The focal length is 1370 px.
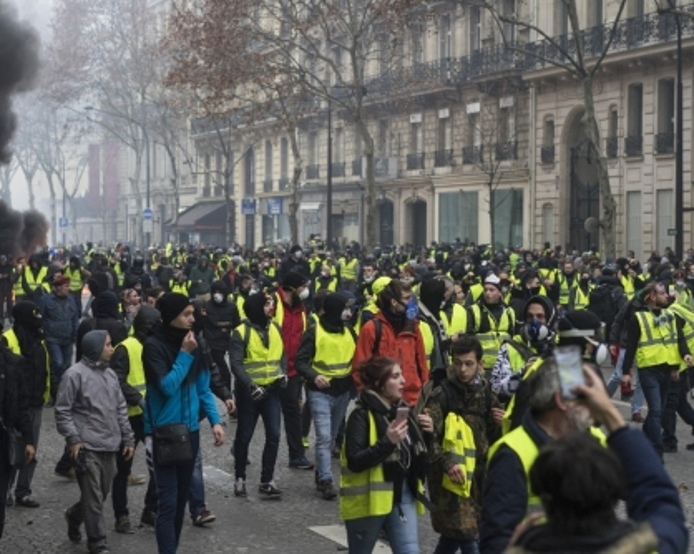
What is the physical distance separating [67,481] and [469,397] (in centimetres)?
574

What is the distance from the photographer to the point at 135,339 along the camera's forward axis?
9586 mm

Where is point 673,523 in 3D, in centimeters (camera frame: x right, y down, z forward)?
(76, 57, 318)

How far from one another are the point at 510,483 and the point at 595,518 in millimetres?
1191

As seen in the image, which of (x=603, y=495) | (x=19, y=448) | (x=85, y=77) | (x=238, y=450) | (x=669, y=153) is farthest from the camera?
(x=85, y=77)

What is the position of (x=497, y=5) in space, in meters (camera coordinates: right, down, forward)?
(4.80, -8.66, 43.78)

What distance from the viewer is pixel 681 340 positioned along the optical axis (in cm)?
1196

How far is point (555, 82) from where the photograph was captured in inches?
1631

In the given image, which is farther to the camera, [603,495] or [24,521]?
[24,521]

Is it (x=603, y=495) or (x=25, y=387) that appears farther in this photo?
(x=25, y=387)

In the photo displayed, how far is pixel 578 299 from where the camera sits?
2030 centimetres

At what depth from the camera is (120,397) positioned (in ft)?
29.0

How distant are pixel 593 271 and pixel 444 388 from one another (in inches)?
679

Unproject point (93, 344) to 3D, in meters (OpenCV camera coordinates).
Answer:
(-1.60, 0.43, 8.72)

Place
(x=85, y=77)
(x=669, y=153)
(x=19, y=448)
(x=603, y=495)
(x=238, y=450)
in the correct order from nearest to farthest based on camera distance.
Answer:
(x=603, y=495) < (x=19, y=448) < (x=238, y=450) < (x=669, y=153) < (x=85, y=77)

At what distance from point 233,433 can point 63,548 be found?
5378 millimetres

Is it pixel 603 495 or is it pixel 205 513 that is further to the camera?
pixel 205 513

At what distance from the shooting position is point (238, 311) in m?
14.8

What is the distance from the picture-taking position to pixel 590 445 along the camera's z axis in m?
3.00

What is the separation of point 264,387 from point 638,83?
96.2 ft

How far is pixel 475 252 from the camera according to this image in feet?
102

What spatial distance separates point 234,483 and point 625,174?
1153 inches

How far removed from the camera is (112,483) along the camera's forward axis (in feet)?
30.1
